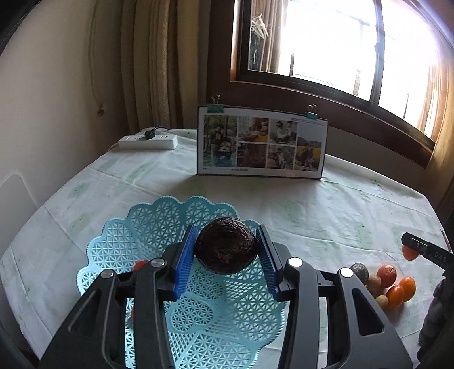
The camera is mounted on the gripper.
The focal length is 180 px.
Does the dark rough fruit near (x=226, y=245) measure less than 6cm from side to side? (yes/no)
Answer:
Yes
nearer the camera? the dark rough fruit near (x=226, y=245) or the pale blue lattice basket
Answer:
dark rough fruit
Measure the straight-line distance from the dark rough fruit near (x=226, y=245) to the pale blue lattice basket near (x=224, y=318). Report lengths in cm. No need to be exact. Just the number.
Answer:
11
